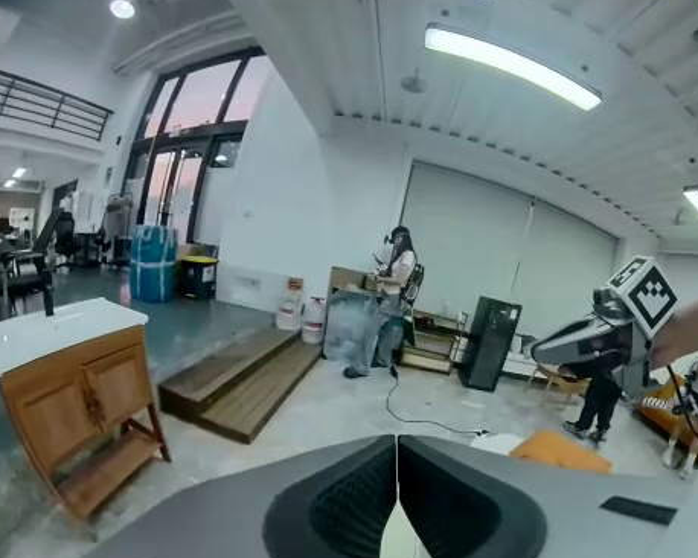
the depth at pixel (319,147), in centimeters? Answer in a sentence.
Pixel (319,147) lies at roughly 293.4 centimeters from the camera.
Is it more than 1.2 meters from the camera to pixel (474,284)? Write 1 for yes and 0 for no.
1
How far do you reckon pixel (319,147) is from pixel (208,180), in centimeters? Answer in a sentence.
The distance separating pixel (319,147) and pixel (208,180) is roughly 207.6 centimeters.
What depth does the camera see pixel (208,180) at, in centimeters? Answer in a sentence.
The range from the camera to pixel (208,180) is 365.7 centimeters.
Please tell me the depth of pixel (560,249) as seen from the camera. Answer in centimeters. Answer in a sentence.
Pixel (560,249) sits 249.9 centimeters from the camera.
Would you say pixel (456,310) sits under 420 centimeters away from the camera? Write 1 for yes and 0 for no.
1
